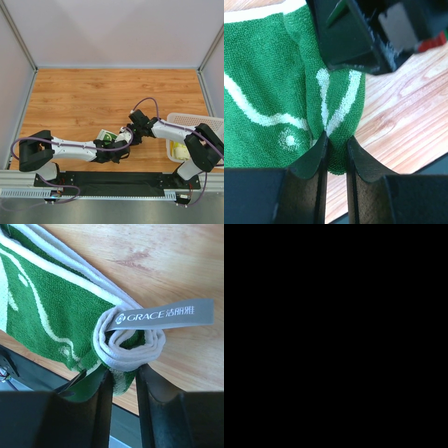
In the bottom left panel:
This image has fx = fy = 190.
To pick up the grey label located at (165, 316), how wide is it across? Measure in mm. No need to be exact. Leave out the unit. Answer: 12
